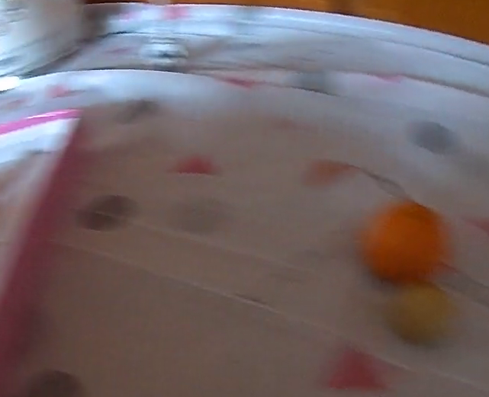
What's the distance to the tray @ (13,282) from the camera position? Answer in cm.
19.6 cm
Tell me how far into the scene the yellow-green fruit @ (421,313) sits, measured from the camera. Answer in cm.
18.0 cm
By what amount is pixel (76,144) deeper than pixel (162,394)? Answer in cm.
12.2 cm
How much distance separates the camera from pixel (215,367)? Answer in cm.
18.3 cm
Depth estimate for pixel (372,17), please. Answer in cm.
42.2 cm
